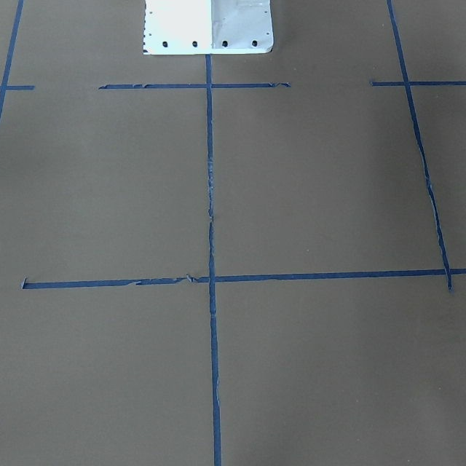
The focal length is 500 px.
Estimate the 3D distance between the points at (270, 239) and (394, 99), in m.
0.399
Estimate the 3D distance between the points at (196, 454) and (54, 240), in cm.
41.4
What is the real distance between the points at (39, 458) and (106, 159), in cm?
49.5
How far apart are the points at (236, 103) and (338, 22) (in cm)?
30.9
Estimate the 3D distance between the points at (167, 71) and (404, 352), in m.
0.684
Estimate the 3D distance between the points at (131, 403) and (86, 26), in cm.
75.5
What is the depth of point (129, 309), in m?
0.809
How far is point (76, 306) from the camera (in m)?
0.808
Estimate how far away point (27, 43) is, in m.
1.018
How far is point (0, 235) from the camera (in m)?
0.850
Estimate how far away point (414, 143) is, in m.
0.963
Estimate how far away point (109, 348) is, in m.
0.781
